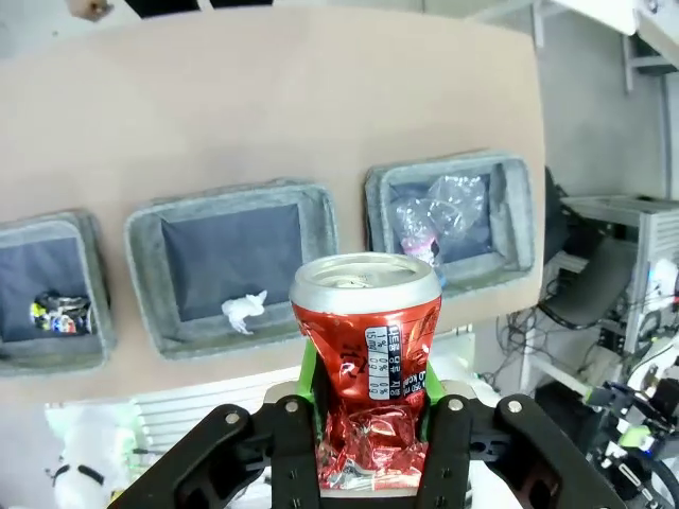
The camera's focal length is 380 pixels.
From the camera's viewpoint, is the dented red drink can seen at (365, 354) closer in than the point at (224, 249)? (Y/N)
Y.
Calculate the distance from the dented red drink can seen at (365, 354) to the point at (638, 119). Use inches.
118.9
Looking at this photo, what's the depth of the point at (138, 177), in inches?
19.7
Can you tell how far the point at (638, 119) is from the camera, in inches?
80.2
What is the distance between the point at (187, 304) and the point at (224, 249), measured point to point, in inches?
4.2
The point at (286, 486) vs the point at (194, 102): is the first one farther from the camera? (Y/N)
N.
Okay, the point at (543, 36) versus the point at (187, 304): which one's closer to the camera?
point at (187, 304)
